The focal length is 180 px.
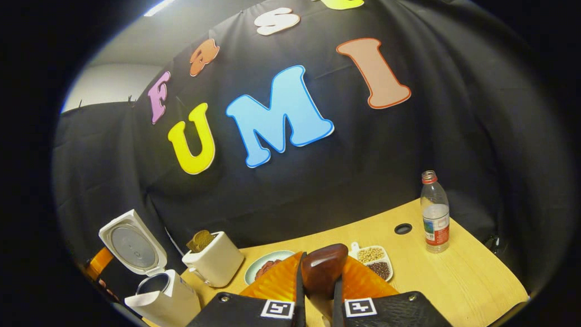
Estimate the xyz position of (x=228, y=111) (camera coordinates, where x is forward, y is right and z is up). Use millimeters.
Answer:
(635, -241, 225)

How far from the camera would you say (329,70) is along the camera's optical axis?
1.602ft

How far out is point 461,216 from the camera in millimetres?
404

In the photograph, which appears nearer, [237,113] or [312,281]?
[312,281]

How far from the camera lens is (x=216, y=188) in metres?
0.707

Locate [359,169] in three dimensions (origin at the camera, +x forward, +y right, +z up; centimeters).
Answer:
(52.1, 21.2, -2.1)

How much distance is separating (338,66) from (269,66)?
0.243 metres

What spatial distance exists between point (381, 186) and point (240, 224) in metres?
0.577

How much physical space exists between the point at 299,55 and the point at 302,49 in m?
0.033

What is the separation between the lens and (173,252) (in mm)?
854

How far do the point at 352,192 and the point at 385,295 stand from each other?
0.504 metres

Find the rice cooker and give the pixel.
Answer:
(151, 284)

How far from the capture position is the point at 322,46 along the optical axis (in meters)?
0.482

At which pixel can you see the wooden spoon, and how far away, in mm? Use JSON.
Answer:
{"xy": [323, 271], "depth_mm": 85}

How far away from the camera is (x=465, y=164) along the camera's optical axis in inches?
14.92

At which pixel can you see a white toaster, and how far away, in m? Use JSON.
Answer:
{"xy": [215, 260], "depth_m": 0.483}

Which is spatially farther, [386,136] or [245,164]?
[245,164]

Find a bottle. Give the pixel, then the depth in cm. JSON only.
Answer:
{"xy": [434, 213], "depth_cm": 24.6}

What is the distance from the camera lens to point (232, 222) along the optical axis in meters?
0.714

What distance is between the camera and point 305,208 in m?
0.602

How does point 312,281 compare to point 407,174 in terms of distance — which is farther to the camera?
point 407,174
